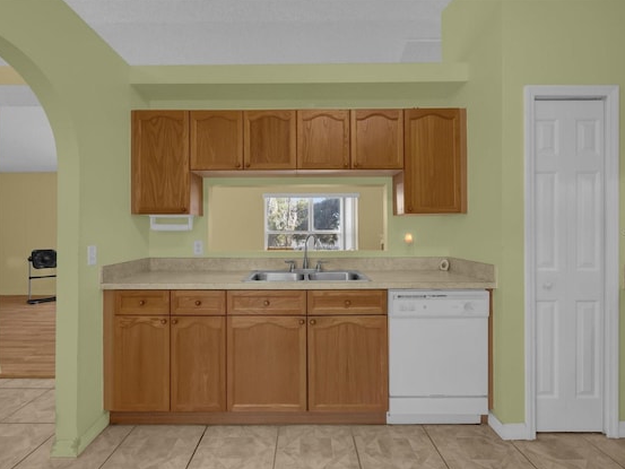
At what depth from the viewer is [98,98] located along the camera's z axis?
2.56 m

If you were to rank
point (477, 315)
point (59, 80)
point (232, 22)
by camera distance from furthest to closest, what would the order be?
point (232, 22) > point (477, 315) > point (59, 80)

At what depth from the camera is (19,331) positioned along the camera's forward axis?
16.8 feet

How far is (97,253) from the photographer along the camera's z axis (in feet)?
8.27

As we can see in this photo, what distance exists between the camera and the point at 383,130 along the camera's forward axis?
118 inches

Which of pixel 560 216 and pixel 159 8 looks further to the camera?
pixel 159 8

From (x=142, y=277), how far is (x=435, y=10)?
296 cm

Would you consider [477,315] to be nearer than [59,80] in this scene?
No

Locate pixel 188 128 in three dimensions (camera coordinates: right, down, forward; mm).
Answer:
(-902, -769, 2983)

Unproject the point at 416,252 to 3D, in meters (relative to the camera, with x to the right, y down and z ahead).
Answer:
(0.84, 0.15, 3.37)

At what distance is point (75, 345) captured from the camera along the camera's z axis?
2294 millimetres

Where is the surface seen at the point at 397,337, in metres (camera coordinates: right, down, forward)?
(0.53, 0.65, 2.62)

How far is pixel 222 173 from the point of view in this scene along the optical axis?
3.14 m

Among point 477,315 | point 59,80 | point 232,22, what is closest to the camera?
point 59,80

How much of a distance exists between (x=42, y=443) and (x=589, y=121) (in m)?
3.75

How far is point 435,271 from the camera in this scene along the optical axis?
3.21 m

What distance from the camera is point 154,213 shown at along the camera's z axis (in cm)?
299

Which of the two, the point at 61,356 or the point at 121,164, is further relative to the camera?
the point at 121,164

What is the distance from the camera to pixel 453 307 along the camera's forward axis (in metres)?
2.62

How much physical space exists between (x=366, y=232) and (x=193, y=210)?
1.80 m

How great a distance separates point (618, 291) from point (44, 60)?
3.45 meters

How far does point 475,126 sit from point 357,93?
876 millimetres

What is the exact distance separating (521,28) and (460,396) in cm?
226
